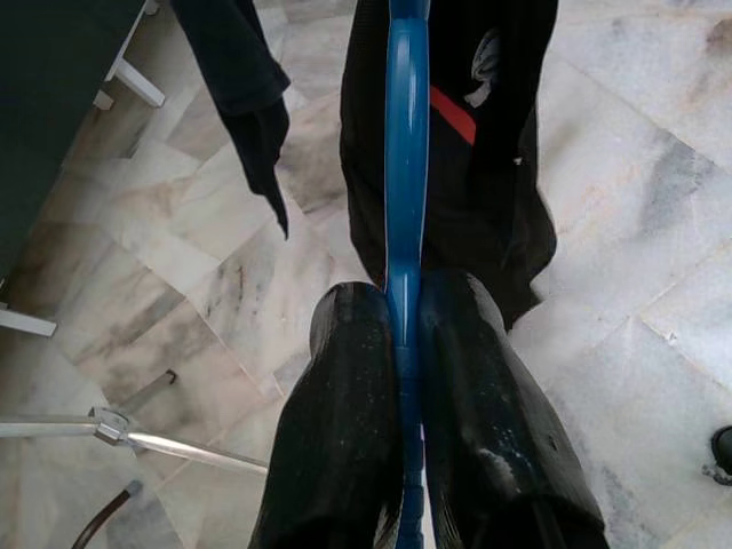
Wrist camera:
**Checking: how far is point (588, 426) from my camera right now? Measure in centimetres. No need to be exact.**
73

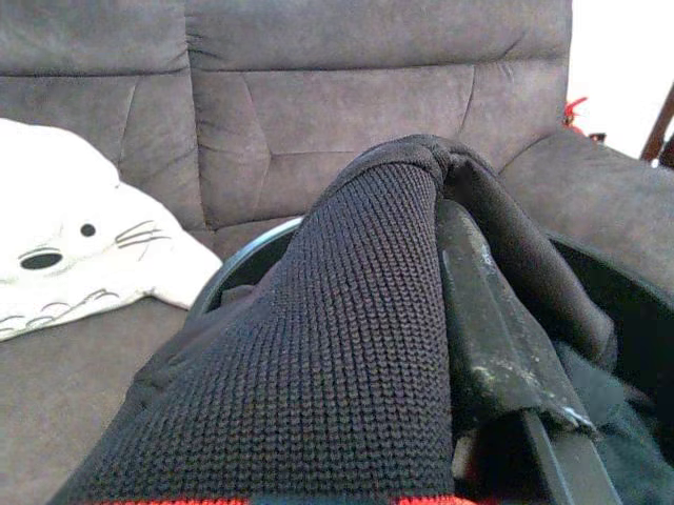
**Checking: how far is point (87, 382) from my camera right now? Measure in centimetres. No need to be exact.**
56

